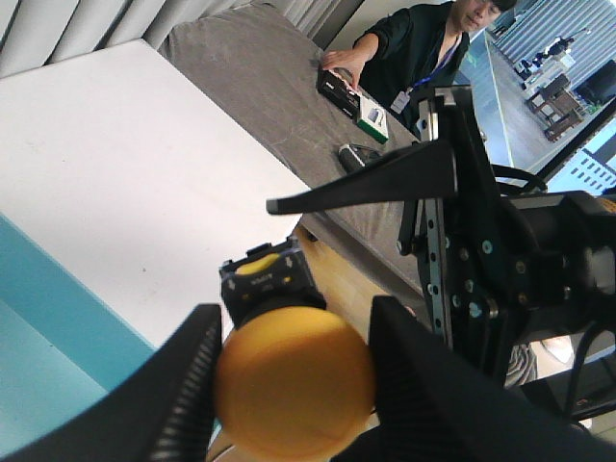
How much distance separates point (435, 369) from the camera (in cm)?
8.1

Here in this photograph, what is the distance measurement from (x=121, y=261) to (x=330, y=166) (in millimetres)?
653

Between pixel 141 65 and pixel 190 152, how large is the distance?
8.22 inches

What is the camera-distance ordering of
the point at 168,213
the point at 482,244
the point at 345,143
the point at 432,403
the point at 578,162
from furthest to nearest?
the point at 345,143, the point at 578,162, the point at 168,213, the point at 482,244, the point at 432,403

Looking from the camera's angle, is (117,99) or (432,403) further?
(117,99)

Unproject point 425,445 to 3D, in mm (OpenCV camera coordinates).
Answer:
(19, 38, 77)

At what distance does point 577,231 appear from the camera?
20.0 cm

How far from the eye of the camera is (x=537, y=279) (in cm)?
18.8

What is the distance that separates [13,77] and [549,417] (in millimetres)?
803

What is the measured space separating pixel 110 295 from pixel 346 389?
1.816ft

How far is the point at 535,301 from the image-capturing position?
0.620 ft

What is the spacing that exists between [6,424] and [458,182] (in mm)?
462

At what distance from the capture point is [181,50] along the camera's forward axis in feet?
3.52

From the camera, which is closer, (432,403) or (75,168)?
(432,403)

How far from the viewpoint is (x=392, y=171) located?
0.585ft

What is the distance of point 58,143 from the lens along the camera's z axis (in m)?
0.67

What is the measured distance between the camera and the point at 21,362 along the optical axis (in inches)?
18.63

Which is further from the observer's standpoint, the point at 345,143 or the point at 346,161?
the point at 345,143

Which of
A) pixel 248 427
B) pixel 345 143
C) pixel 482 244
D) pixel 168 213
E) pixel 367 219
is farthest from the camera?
pixel 345 143

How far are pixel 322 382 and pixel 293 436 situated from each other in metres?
0.01

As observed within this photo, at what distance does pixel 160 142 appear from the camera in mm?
811

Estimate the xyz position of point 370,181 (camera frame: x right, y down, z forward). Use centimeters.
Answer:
(2.4, -1.1, 18.1)

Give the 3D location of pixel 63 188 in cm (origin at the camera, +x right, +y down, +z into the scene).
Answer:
(-32.6, -2.9, 63.2)
